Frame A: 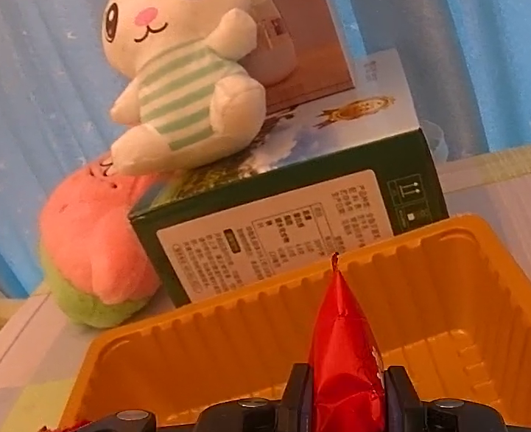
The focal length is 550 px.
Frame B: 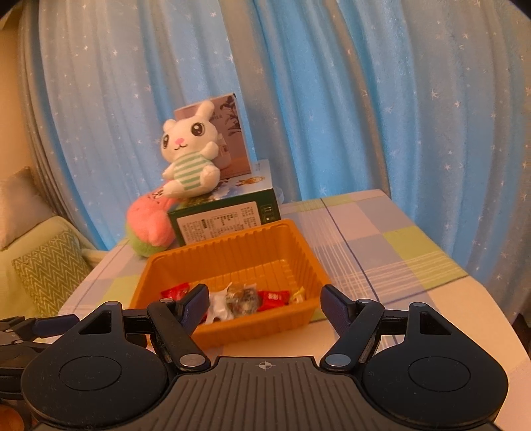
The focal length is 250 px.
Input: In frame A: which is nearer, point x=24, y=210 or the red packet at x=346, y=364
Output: the red packet at x=346, y=364
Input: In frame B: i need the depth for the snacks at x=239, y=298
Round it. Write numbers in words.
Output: thirty-five centimetres
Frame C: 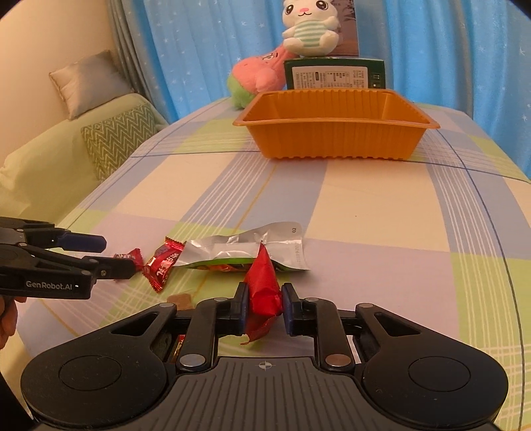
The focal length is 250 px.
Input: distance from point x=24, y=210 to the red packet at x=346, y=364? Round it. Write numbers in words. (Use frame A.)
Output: one hundred twenty-one centimetres
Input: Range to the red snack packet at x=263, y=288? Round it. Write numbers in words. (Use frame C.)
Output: thirteen centimetres
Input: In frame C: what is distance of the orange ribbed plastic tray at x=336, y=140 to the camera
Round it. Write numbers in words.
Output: thirty centimetres
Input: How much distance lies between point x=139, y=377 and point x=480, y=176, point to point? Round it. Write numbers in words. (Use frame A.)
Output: thirty-six centimetres
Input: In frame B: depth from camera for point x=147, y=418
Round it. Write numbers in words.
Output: three centimetres
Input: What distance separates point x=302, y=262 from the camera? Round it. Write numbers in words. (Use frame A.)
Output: thirty-six centimetres
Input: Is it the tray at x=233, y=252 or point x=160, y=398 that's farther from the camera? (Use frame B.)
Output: the tray at x=233, y=252
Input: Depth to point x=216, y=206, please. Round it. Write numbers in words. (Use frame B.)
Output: forty-four centimetres
